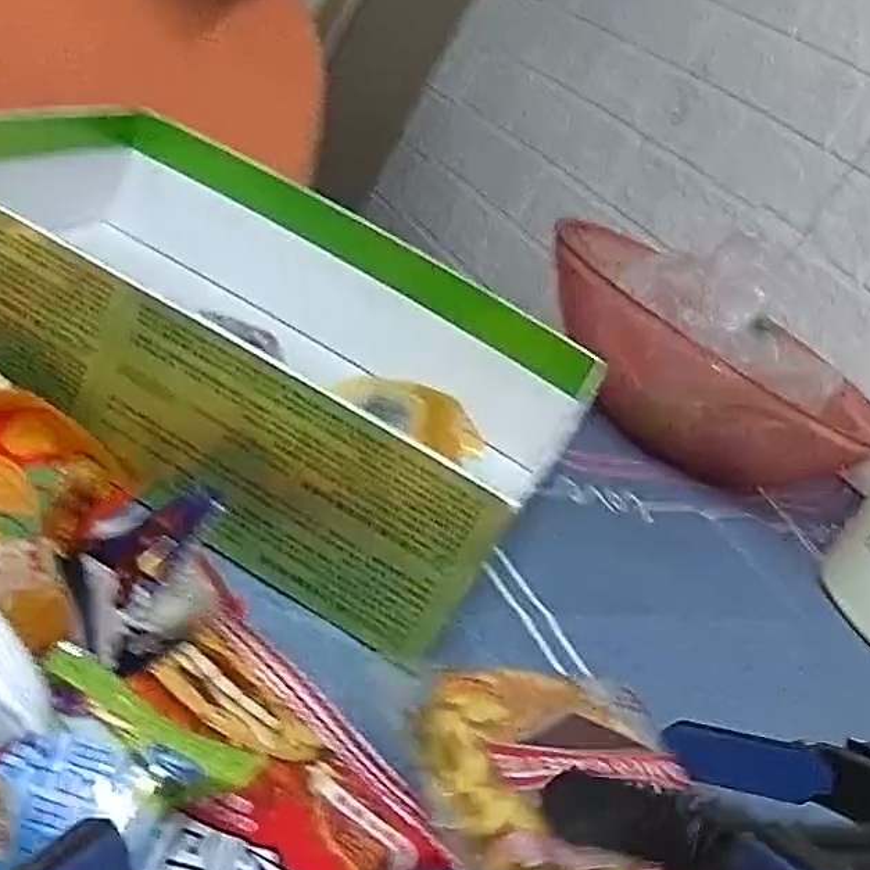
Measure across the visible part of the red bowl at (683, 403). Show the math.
Real span ≈ 19.3 cm
Edge pixels: (558, 286), (832, 473)
Span in the image = √((832 − 558)² + (473 − 286)²) = 332 px
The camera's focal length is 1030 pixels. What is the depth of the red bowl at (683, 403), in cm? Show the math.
Distance from the camera = focal length × real span / span in the image = 1030 × 19.3 / 332 = 59.9 cm
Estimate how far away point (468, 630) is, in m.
0.358
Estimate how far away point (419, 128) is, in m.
1.150
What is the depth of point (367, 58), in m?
1.102
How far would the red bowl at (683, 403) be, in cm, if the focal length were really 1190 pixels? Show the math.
Distance from the camera = focal length × real span / span in the image = 1190 × 19.3 / 332 = 69.2 cm
